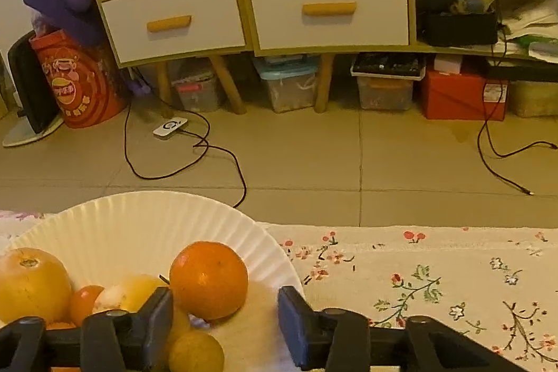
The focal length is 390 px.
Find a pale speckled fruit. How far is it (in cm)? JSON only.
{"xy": [197, 359], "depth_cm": 16.1}
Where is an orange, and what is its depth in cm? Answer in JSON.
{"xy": [209, 278], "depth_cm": 17.6}
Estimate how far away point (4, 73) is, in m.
1.561
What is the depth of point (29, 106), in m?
1.170
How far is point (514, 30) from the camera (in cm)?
66.4
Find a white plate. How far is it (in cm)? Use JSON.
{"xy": [106, 240], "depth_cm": 24.7}
